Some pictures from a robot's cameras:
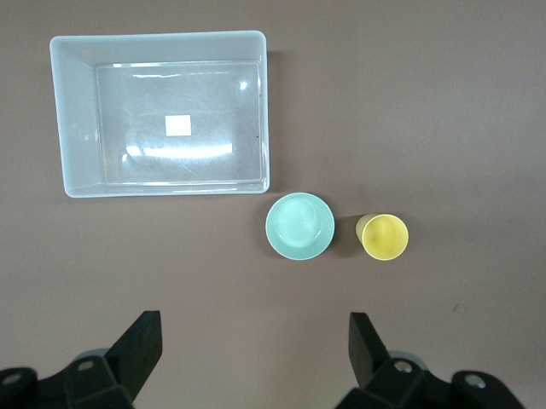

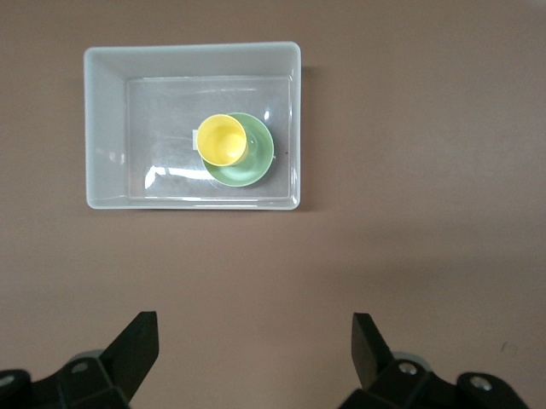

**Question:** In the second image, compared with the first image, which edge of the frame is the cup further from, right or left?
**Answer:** Right.

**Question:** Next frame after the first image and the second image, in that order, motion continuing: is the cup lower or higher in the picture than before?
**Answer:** Higher.

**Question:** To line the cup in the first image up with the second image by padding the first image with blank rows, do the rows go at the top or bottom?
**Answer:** Bottom.

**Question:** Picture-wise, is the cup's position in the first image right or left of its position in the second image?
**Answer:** Right.

